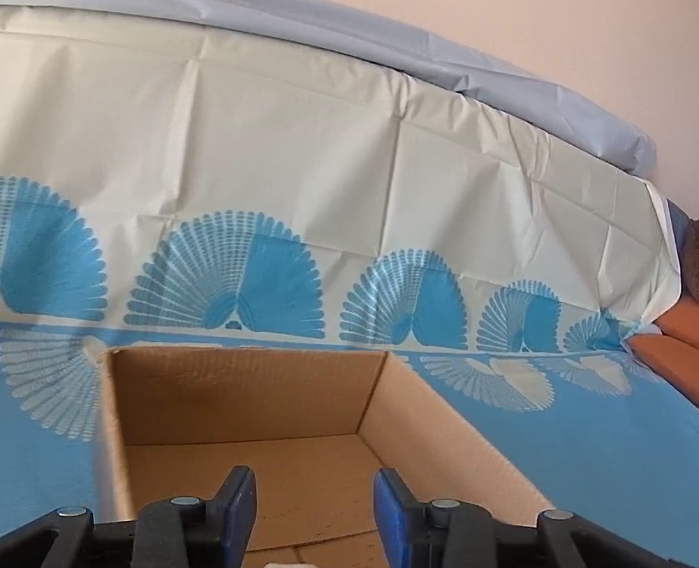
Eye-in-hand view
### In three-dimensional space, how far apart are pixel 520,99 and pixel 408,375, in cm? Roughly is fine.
71

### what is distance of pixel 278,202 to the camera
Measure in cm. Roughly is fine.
69

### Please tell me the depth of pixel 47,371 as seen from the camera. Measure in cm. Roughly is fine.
49

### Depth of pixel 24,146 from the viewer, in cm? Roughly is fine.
50

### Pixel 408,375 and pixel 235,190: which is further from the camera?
pixel 235,190

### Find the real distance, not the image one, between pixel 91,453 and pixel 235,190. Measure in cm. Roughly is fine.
37

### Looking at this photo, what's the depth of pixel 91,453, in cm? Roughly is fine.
43

